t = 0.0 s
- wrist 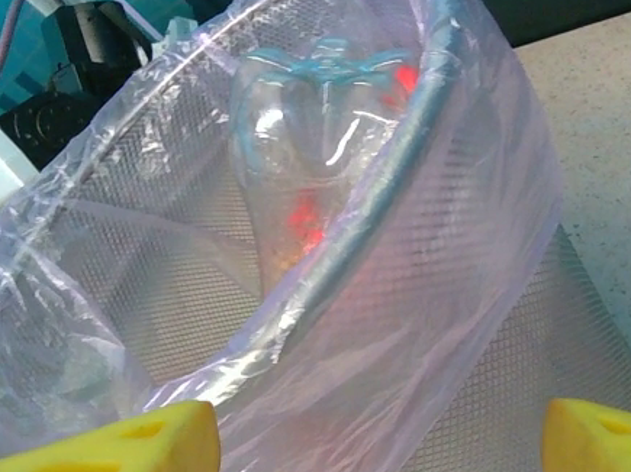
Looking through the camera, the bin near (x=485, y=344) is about 0.169 m away.
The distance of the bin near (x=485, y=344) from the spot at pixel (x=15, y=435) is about 0.186 m.
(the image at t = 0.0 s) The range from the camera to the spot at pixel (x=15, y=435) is 0.234 m.
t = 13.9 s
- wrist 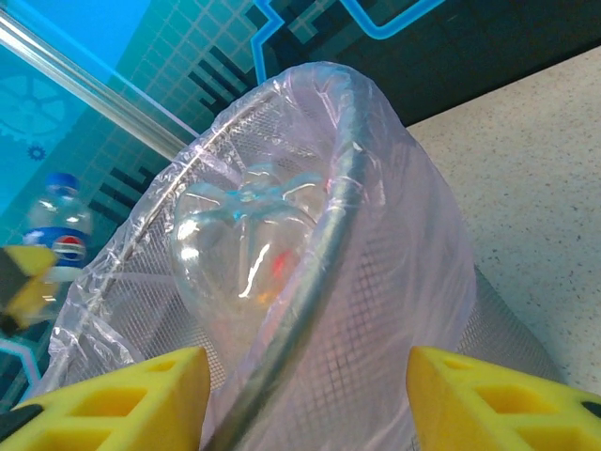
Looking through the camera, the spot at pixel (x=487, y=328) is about 0.186 m away.
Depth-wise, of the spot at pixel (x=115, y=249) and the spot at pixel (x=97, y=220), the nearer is the spot at pixel (x=115, y=249).
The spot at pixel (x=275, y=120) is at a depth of 0.245 m.
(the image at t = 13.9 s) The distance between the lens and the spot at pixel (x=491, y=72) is 0.483 m.
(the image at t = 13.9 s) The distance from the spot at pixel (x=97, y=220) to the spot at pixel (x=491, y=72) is 0.748 m.
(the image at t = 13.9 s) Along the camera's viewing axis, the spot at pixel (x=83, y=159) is 0.751 m out.
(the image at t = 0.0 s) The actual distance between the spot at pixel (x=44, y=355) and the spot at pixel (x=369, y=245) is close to 0.211 m.
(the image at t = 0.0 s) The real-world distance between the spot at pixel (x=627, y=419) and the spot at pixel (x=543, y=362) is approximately 0.152 m.
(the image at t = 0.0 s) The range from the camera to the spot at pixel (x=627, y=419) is 0.077 m.
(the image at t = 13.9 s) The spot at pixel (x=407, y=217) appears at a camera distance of 0.118 m.
